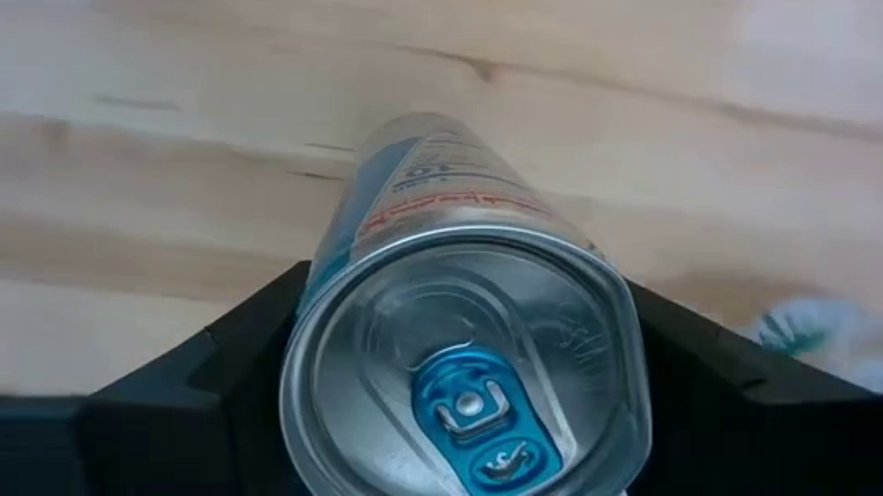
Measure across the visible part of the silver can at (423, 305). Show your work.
Physical size ~ 4.7 cm
Opposite edges: (301, 305), (632, 305)
Apparent size = 632 - 301 = 331 px
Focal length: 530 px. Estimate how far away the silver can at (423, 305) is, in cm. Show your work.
Depth = focal length * physical size / apparent size = 530 * 4.7 / 331 = 7.5 cm
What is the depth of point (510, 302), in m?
0.075
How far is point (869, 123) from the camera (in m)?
0.189
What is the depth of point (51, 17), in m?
0.206
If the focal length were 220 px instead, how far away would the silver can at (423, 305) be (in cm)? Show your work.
Depth = focal length * physical size / apparent size = 220 * 4.7 / 331 = 3.1 cm
